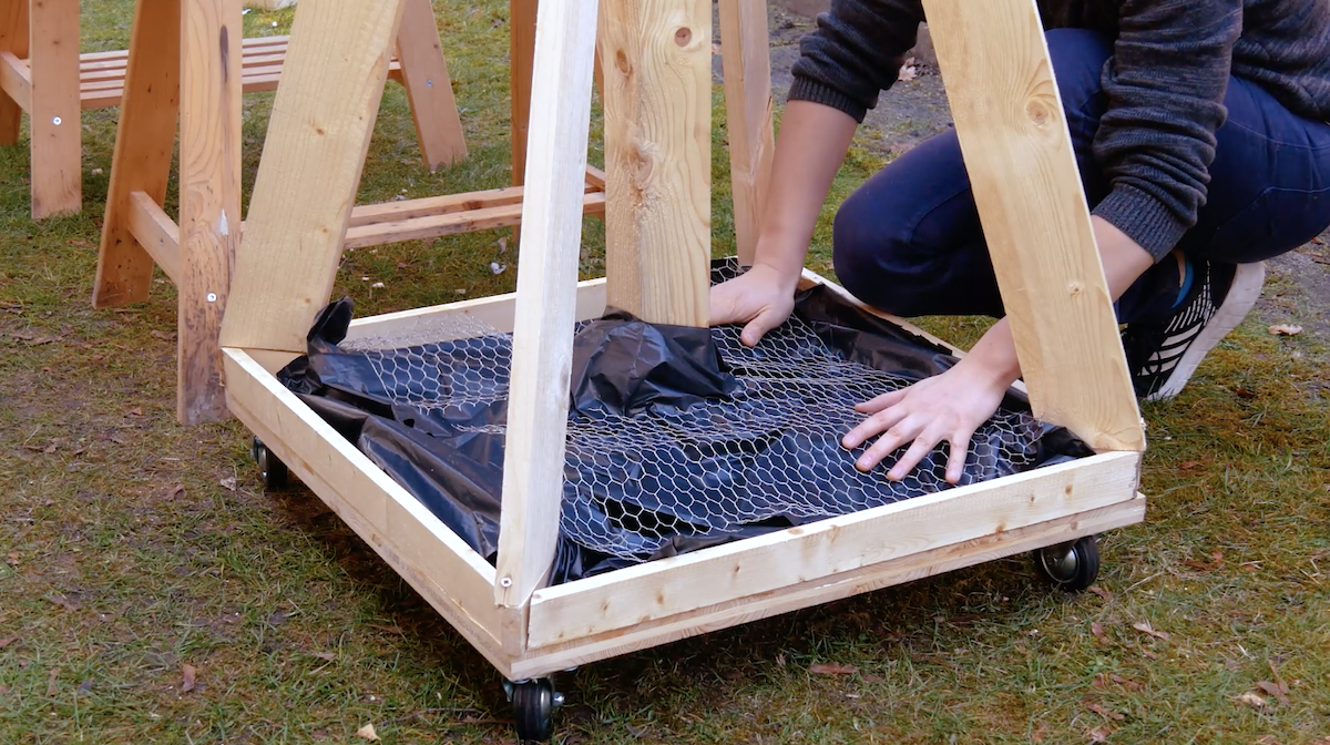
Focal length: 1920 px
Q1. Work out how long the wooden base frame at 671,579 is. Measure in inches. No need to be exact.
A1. 30 inches

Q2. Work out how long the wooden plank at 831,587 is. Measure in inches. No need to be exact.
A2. 21 inches

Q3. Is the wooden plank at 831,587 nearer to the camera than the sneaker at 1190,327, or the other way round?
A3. the wooden plank

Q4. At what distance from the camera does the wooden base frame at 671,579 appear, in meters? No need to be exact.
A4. 1.52 meters

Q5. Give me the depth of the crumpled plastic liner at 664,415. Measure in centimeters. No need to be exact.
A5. 186 centimeters

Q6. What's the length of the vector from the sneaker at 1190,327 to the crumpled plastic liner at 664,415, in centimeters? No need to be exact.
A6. 64 centimeters

